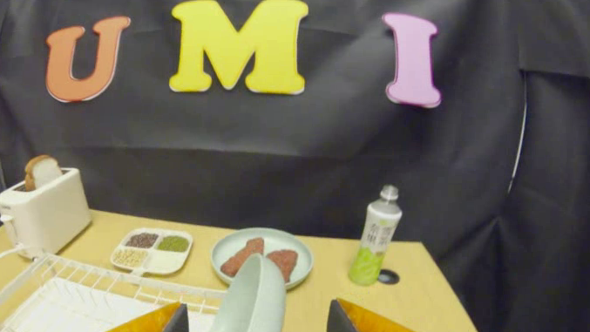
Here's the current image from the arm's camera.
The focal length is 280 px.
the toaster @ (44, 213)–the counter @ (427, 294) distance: 0.82 m.
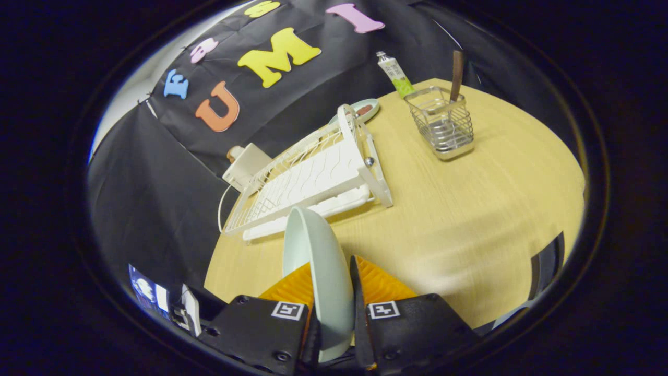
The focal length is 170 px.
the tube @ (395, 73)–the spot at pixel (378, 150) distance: 0.32 m.
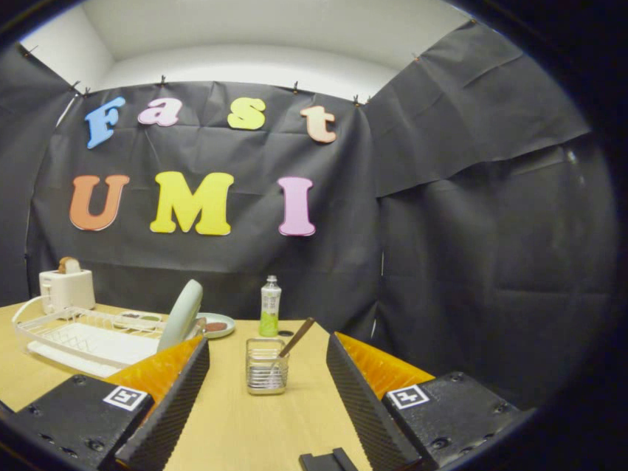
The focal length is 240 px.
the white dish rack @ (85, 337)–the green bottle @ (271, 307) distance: 0.55 m.
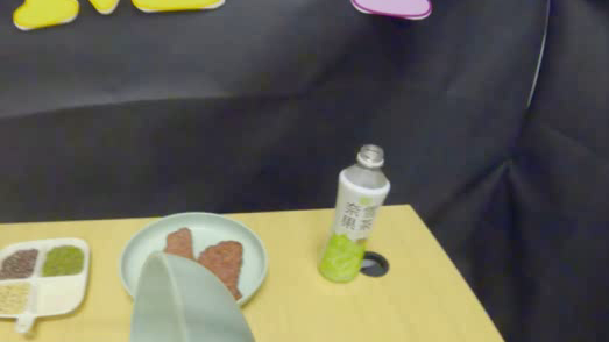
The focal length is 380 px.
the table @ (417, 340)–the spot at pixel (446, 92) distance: 0.58 m.
